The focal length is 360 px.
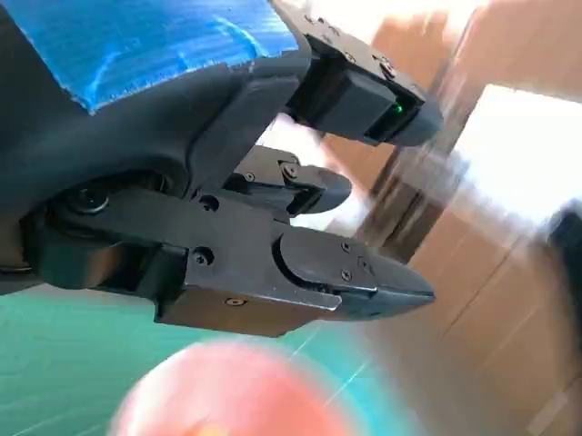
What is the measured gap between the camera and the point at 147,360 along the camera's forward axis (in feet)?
1.32

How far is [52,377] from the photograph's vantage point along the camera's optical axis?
0.33 metres

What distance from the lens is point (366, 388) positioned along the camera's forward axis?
0.55 m

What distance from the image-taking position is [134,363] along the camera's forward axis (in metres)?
0.39

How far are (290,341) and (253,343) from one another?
0.244 ft

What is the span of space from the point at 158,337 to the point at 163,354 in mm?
28

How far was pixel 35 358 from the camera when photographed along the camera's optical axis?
0.34m

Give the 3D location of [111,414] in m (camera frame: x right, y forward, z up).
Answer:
(-0.167, 0.331, -0.182)

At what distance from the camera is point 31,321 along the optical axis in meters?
0.37

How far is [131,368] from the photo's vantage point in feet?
1.26

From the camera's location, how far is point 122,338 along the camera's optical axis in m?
0.41

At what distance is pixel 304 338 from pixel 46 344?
359mm

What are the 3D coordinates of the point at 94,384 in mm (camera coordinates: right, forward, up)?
(-193, 348, -162)

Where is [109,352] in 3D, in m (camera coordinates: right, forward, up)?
(-0.197, 0.387, -0.145)

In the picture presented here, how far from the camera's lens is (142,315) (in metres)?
0.46
